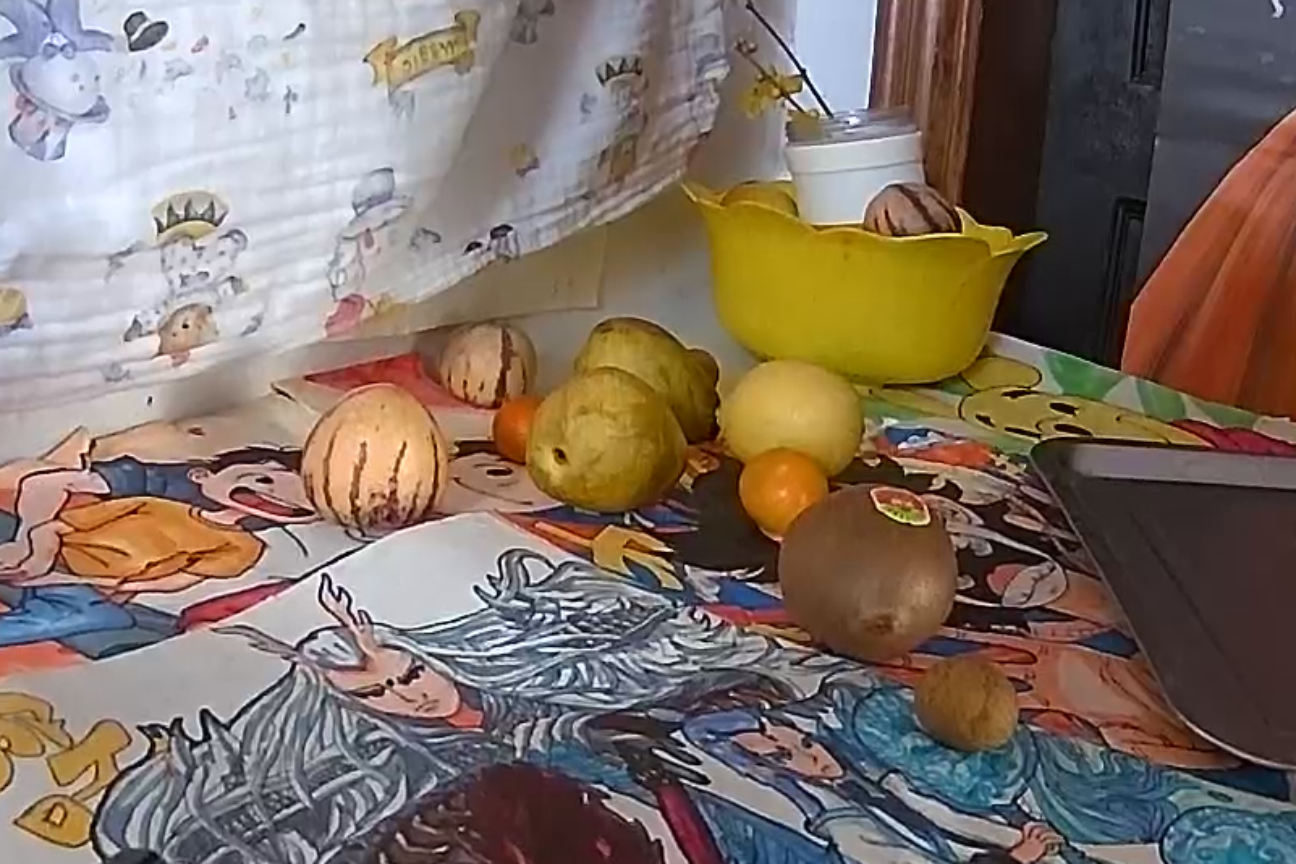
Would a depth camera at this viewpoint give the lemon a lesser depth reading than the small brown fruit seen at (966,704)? No
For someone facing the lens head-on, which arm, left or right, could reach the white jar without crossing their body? Left
